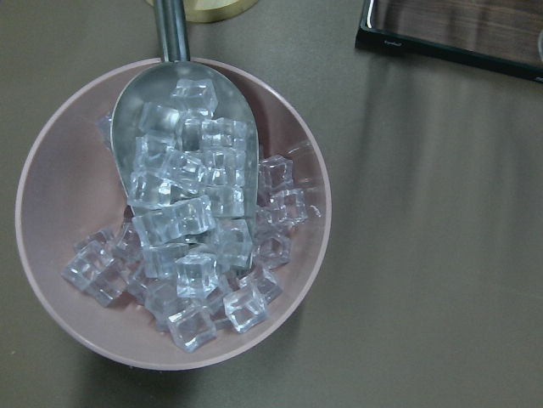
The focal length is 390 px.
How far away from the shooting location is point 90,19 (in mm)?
367

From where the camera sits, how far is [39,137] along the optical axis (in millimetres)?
253

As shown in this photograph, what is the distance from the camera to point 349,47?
1.220 feet

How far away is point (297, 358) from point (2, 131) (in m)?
0.330

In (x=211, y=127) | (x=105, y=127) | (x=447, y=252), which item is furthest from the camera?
(x=447, y=252)

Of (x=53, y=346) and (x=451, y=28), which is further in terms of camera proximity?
(x=451, y=28)

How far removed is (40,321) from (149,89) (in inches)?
8.77

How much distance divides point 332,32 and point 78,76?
24.0cm

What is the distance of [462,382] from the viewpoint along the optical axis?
1.110ft

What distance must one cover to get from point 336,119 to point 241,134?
0.133 m

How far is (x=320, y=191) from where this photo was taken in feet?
0.873

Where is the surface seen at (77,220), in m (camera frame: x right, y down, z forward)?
(-0.147, 0.013, 0.296)

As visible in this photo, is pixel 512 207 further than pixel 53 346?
Yes

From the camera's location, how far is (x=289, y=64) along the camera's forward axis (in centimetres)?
36.7

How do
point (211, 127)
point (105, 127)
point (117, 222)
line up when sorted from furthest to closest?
point (117, 222)
point (105, 127)
point (211, 127)

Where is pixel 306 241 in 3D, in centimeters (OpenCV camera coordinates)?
(2.5, 2.8, 28.3)

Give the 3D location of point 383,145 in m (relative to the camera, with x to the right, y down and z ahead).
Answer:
(0.102, -0.052, 0.361)

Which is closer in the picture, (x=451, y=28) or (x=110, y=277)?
(x=110, y=277)

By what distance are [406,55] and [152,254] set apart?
293mm

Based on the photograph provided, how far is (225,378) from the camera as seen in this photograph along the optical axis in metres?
0.330

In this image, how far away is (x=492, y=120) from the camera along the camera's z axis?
1.208 ft

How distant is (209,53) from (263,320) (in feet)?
0.810

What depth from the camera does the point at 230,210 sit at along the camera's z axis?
0.857ft
